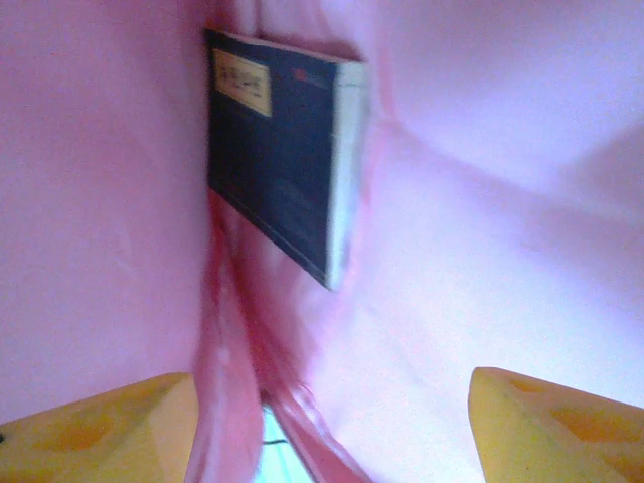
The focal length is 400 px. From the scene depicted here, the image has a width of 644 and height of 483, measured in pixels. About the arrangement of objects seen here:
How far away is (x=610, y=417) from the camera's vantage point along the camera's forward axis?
0.07 meters

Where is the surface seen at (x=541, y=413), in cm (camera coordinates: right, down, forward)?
(3.8, 2.9, 6.8)

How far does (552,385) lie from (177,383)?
0.08 m

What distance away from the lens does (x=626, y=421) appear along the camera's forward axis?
66 mm

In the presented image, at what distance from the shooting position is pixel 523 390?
7.7 cm

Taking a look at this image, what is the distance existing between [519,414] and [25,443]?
0.274 feet

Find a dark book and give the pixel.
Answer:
(277, 162)

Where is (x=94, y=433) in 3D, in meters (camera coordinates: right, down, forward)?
(-0.041, 0.034, 0.071)

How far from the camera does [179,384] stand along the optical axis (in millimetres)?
85

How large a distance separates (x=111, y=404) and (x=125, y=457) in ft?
0.05

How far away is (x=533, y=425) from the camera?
66 millimetres

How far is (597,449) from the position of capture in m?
0.06

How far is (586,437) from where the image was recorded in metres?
0.07

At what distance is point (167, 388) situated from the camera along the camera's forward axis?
0.08 metres
